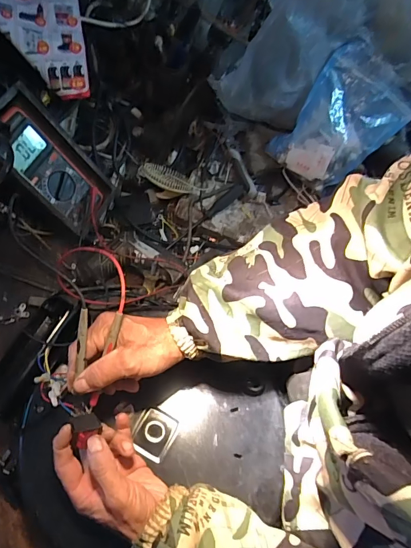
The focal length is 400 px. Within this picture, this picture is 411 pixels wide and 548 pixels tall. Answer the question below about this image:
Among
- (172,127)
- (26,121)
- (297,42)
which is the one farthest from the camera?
(172,127)

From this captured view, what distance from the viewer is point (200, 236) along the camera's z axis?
2.294 feet

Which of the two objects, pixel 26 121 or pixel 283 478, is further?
pixel 26 121

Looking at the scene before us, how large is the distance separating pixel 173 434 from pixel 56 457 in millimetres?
140

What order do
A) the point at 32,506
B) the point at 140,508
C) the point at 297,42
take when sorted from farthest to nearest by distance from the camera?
the point at 297,42 > the point at 32,506 > the point at 140,508

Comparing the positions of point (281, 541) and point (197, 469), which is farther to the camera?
point (197, 469)

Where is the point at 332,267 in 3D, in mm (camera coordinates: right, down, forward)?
(113, -4, 385)

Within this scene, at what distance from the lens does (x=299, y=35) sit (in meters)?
0.58

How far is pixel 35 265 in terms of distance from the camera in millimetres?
624

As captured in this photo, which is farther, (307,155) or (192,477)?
(307,155)

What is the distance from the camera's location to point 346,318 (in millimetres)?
393

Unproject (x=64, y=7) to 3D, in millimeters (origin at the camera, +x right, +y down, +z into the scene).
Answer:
(-224, -416, 626)

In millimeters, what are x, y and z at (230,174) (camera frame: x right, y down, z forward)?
(38, -175, 737)

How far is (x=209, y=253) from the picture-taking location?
0.67 m

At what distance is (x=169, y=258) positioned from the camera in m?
0.62

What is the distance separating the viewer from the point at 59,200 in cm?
56.5

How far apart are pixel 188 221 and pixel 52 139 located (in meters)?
0.25

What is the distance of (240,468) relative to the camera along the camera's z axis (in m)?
0.45

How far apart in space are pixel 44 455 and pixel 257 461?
0.25 meters

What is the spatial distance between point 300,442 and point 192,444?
0.12 meters

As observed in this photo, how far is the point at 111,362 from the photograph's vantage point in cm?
37.6

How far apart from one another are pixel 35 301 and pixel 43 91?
1.090ft

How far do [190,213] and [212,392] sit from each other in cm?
31.7
